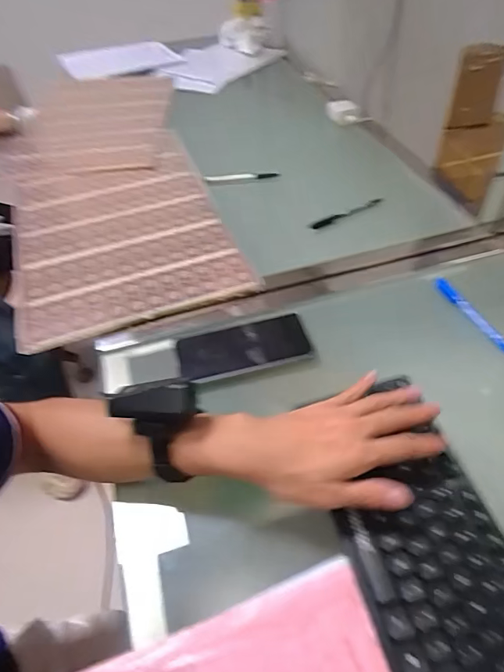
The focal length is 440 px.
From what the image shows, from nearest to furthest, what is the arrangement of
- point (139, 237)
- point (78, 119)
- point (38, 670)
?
point (38, 670) → point (139, 237) → point (78, 119)

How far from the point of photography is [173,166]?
826mm

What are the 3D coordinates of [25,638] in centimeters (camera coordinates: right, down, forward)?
(-24.1, 32.3, 46.4)

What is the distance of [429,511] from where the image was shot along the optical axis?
1.144 feet

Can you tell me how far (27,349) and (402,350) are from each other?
17.54 inches

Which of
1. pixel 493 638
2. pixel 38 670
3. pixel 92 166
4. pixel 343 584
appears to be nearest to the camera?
pixel 493 638

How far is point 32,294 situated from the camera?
0.610m

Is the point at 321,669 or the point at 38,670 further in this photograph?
the point at 38,670

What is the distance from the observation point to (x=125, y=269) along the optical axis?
642 mm

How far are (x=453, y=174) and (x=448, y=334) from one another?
3.017ft

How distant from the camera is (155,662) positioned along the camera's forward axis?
314mm

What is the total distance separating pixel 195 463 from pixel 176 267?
33.7cm

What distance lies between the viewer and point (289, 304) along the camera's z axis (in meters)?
0.573

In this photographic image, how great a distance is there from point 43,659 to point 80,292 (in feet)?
1.385

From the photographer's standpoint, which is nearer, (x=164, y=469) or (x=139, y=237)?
(x=164, y=469)

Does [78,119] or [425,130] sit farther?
[425,130]

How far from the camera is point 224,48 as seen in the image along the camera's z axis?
133.1 centimetres

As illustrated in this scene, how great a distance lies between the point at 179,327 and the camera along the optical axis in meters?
0.558

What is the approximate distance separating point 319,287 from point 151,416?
32.7 cm

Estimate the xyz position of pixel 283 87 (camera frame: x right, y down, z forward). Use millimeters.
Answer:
(79, -609, 1137)

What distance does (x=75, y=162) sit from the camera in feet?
2.818

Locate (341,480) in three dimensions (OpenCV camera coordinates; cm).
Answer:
(7.0, 11.3, 33.4)

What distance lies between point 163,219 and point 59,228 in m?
0.160
